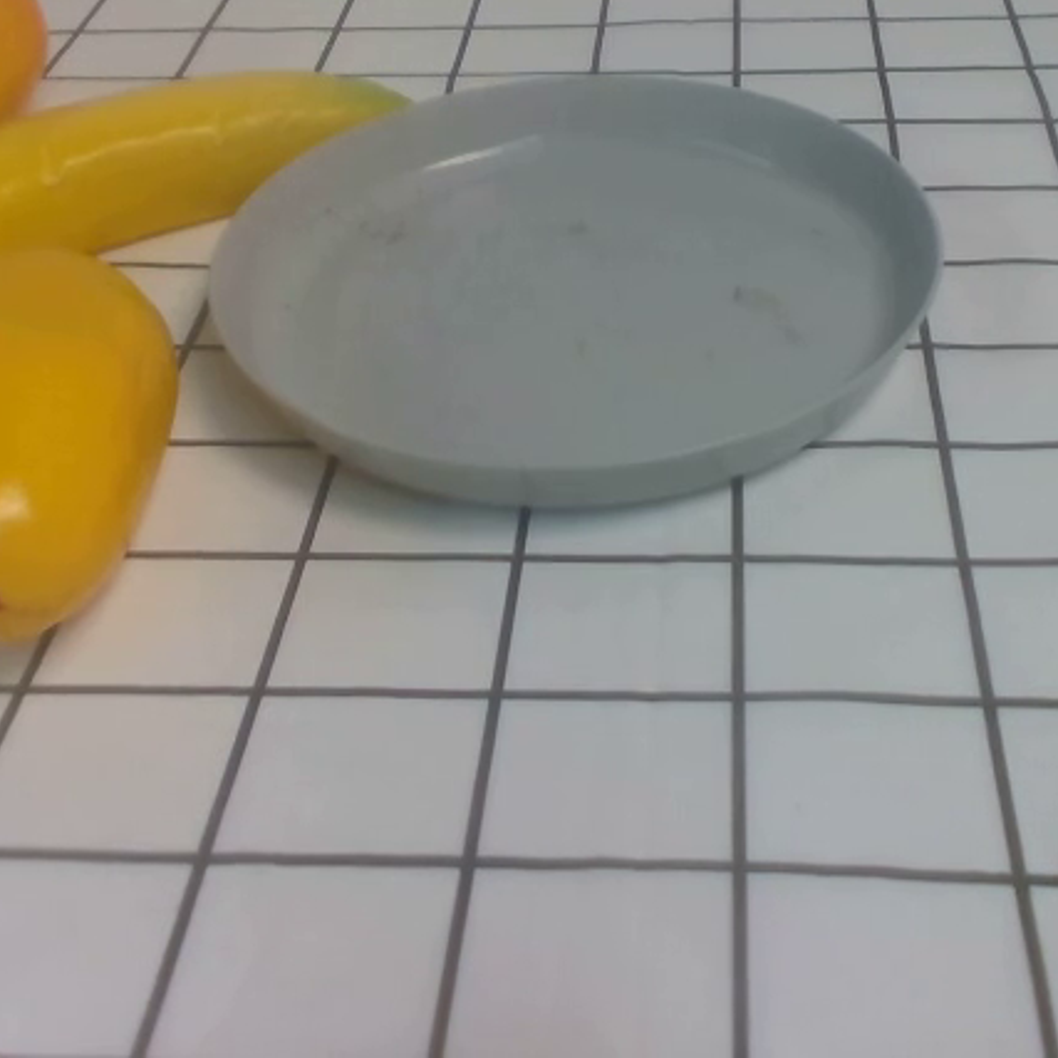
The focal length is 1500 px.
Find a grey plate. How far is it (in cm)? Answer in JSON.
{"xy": [583, 278], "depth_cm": 41.7}
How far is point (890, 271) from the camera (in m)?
0.413
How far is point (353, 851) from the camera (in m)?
0.279
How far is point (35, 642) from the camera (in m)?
0.325
